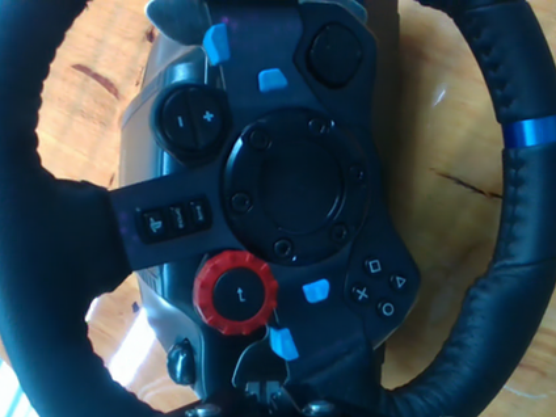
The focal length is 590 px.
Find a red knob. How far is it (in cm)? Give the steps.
Pixel: (235, 286)
Edges: (198, 274), (273, 311)
Span in pixels = sqrt((273 - 198)^2 + (311 - 274)^2) = 84 px
True span ≈ 3.6 cm
Distance from the camera = focal length * true span / span in pixels = 590 * 3.6 / 84 = 25.3 cm
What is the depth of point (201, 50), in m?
0.307
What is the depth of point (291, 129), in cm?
25.5
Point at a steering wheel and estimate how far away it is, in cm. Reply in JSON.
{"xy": [57, 257], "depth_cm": 21.8}
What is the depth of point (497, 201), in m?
0.374
